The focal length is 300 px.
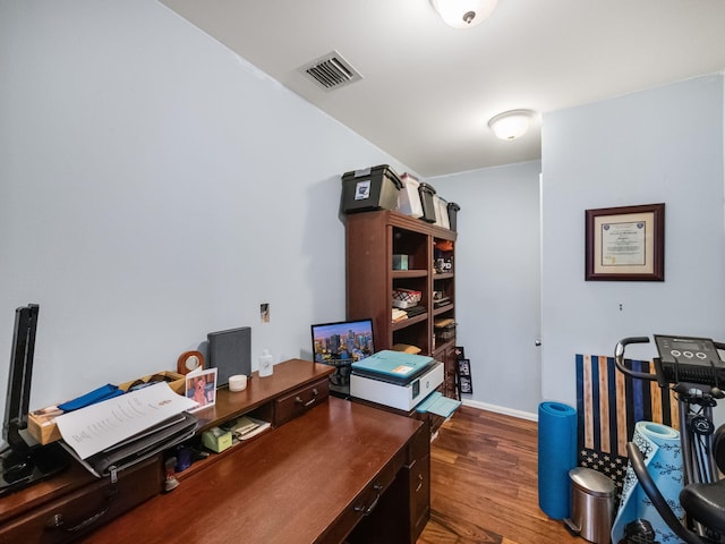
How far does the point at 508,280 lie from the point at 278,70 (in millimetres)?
2711

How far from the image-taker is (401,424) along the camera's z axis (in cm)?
134

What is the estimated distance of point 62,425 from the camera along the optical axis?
0.81m

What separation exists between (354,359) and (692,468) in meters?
1.54

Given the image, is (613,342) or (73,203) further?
(613,342)

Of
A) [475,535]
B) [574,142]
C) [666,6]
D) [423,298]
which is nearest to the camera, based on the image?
[666,6]

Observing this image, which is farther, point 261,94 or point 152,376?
point 261,94

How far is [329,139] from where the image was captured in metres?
2.11

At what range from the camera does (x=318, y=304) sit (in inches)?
79.4

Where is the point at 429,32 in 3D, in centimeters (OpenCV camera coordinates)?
(31, -109, 136)

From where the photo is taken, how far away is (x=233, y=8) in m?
1.25

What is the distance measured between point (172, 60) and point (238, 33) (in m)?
0.33

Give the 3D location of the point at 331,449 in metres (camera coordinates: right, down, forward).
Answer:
(-0.12, 0.68, 1.16)

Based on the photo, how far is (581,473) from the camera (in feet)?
5.81

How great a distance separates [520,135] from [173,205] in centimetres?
234

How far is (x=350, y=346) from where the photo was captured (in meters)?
1.97

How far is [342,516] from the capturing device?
853 mm

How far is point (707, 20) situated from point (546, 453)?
7.54ft

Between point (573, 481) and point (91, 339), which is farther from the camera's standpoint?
point (573, 481)

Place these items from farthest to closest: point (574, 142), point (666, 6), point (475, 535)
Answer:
1. point (574, 142)
2. point (475, 535)
3. point (666, 6)

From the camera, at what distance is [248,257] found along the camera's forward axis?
5.16 feet

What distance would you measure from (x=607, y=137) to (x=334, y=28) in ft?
5.94

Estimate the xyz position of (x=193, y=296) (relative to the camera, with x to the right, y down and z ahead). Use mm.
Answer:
(-755, 109, 1338)
